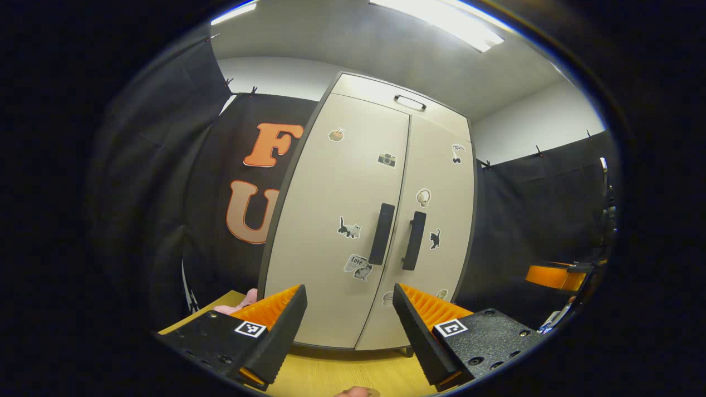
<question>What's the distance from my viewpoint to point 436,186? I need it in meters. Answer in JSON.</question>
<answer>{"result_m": 0.450}</answer>
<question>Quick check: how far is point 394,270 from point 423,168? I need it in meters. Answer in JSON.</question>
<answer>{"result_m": 0.308}</answer>
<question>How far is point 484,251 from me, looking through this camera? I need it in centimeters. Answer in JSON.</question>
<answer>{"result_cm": 75.0}</answer>
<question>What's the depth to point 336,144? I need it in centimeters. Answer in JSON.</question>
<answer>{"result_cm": 41.8}</answer>
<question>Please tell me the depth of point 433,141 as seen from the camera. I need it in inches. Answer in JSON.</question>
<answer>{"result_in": 18.9}</answer>
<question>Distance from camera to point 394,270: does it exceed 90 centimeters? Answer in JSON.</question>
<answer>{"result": false}</answer>
